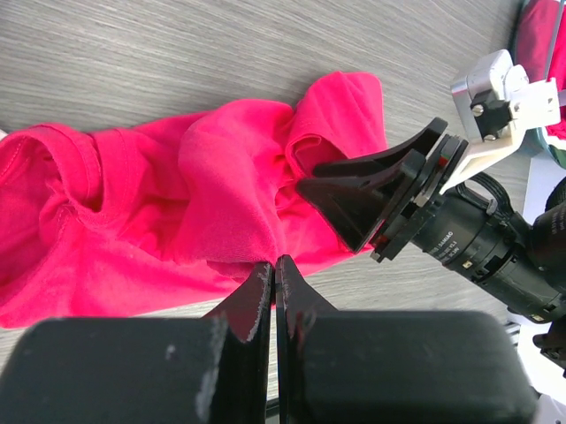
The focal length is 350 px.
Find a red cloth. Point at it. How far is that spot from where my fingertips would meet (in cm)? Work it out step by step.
Where the fingertips would meet: at (276, 256), depth ≈ 14.9 cm
Red cloth: at (152, 216), depth ≈ 26.6 cm
Forward = object depth − fingertip depth = 26.6 − 14.9 = 11.7 cm
Right of the fingertips ≈ -9.7 cm
Down from the fingertips ≈ -1.6 cm
Straight-line distance = √(forward² + right² + down²) = √(11.7² + (-9.7)² + (-1.6)²) = 15.3 cm
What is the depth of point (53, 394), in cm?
2.9
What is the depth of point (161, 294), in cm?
28.9
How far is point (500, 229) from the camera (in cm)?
23.0
